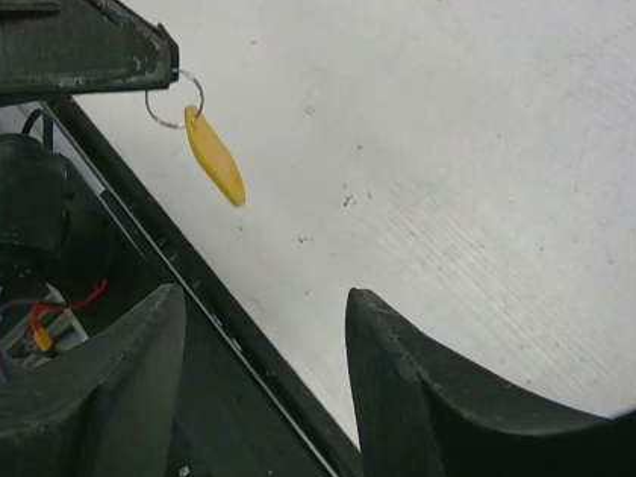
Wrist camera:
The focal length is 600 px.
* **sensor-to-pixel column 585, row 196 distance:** 39 centimeters
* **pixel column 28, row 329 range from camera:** 45 centimeters
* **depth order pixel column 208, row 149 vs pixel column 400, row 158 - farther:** Pixel column 400, row 158
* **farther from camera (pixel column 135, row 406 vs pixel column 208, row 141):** Pixel column 208, row 141
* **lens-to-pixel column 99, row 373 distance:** 9 centimeters
